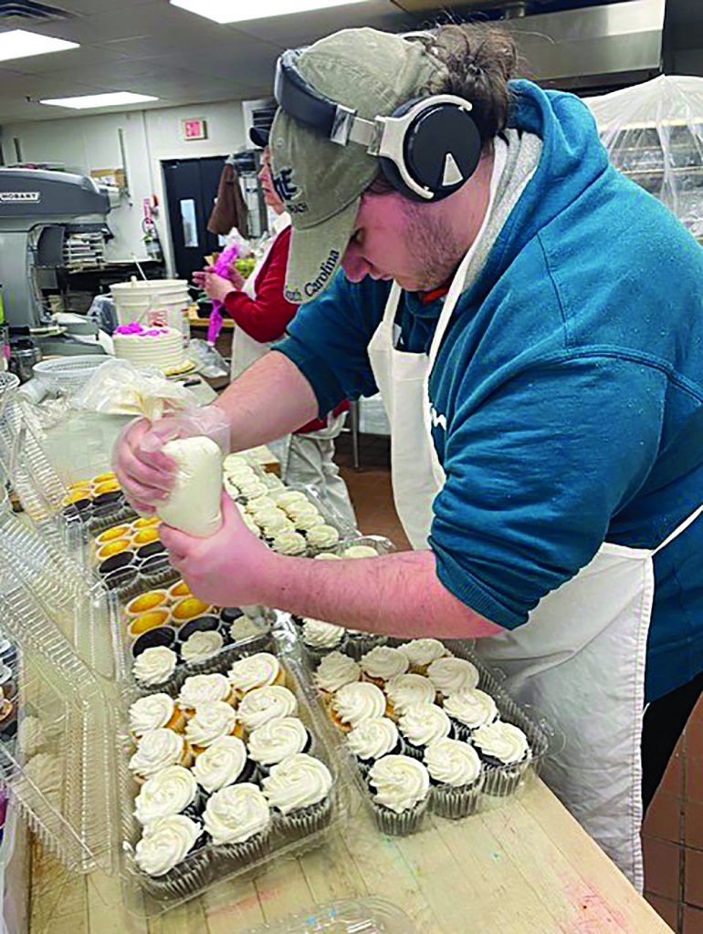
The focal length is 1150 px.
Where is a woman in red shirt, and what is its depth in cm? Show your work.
Location: (258, 337)
Endpoints: (256, 140), (351, 521)
Span in pixels = sqrt((351 - 256)^2 + (521 - 140)^2) = 393 px
Actual span ≈ 101.4 cm
Distance from the camera = focal length * actual span / span in pixels = 1150 * 101.4 / 393 = 296.7 cm
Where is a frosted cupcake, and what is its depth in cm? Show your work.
Location: (300, 793)
Endpoints: (296, 754), (305, 835)
Span in pixels = sqrt((305 - 296)^2 + (835 - 754)^2) = 81 px
Actual span ≈ 8.7 cm
Distance from the camera = focal length * actual span / span in pixels = 1150 * 8.7 / 81 = 123.5 cm
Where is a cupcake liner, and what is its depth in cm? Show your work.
Location: (401, 819)
Endpoints: (376, 822), (424, 814)
Span in pixels = sqrt((424 - 376)^2 + (822 - 814)^2) = 49 px
Actual span ≈ 5.3 cm
Distance from the camera = focal length * actual span / span in pixels = 1150 * 5.3 / 49 = 124.4 cm
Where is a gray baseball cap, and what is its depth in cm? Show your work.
Location: (330, 164)
Endpoints: (286, 297), (380, 32)
Span in pixels = sqrt((380 - 286)^2 + (297 - 32)^2) = 281 px
Actual span ≈ 29.9 cm
Distance from the camera = focal length * actual span / span in pixels = 1150 * 29.9 / 281 = 122.4 cm
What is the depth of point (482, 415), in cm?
119.9
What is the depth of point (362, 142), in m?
1.200
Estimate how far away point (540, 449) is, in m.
1.157
